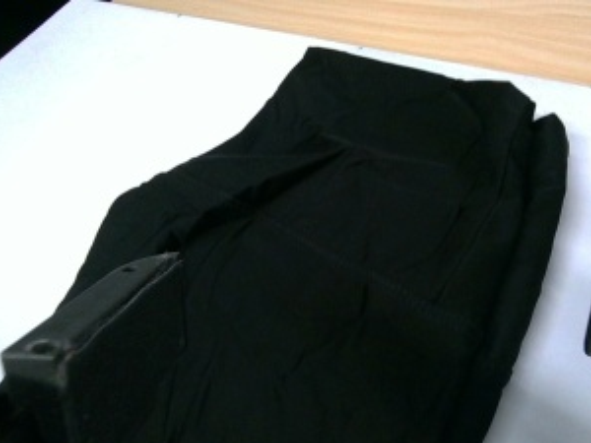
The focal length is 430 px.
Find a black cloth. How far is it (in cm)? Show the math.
Location: (359, 225)
Endpoints: (88, 256), (545, 267)
Span in pixels = √((545 − 88)² + (267 − 256)²) = 457 px
Physical span ≈ 19.5 cm
Depth = focal length × physical span ÷ span in pixels = 430 × 19.5 ÷ 457 = 18.3 cm
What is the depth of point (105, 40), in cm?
39.3
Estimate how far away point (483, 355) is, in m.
0.136
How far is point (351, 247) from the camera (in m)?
0.164
